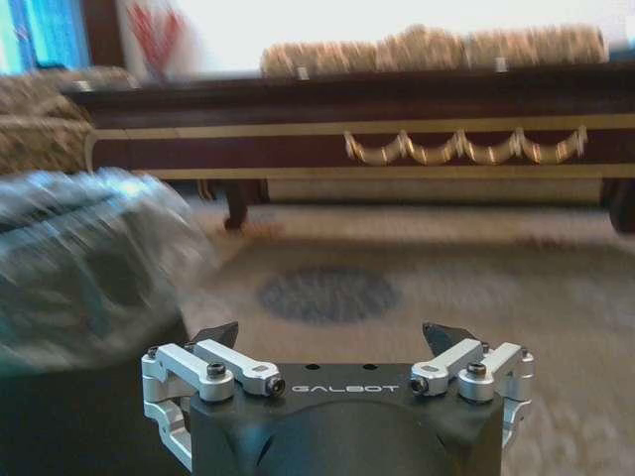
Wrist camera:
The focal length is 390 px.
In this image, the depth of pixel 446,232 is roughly 154 centimetres.
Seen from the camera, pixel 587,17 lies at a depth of 243 centimetres.
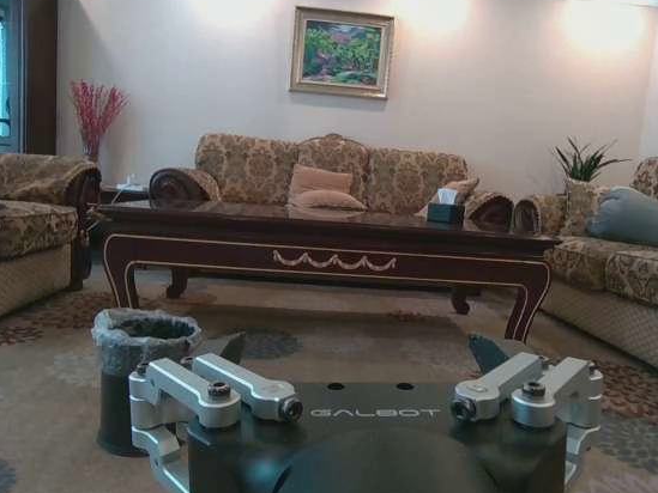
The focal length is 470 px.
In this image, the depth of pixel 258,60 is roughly 369 centimetres.
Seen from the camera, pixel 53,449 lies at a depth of 108 centimetres.
